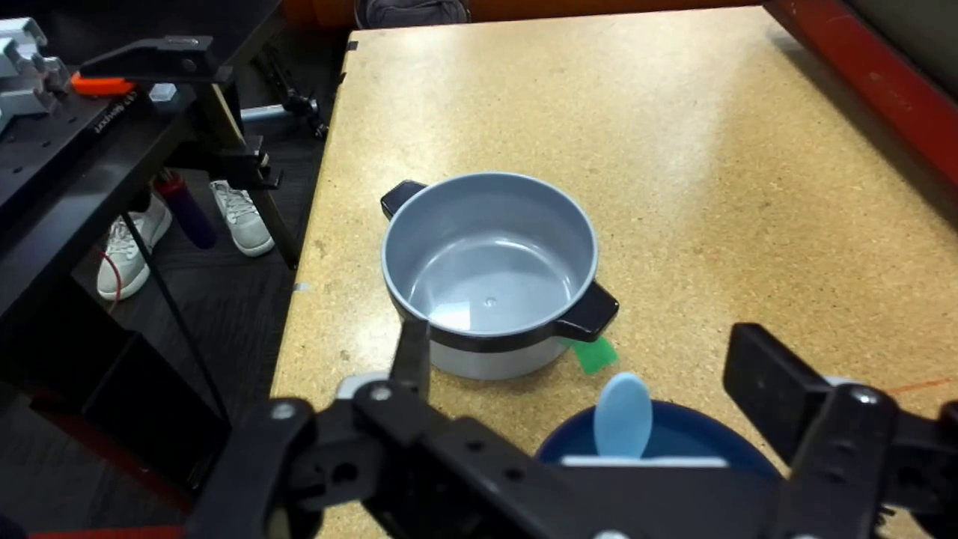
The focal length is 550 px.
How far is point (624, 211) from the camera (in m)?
0.409
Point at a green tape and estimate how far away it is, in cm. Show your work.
Position in the image: (595, 357)
Endpoints: (578, 359), (608, 340)
Span in the image = sqrt((608 - 578)^2 + (359 - 340)^2) = 36 px
True span: about 2.3 cm
Distance = focal length * true span / span in the image = 550 * 2.3 / 36 = 35.1 cm
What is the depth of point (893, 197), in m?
0.408
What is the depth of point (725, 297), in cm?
35.7
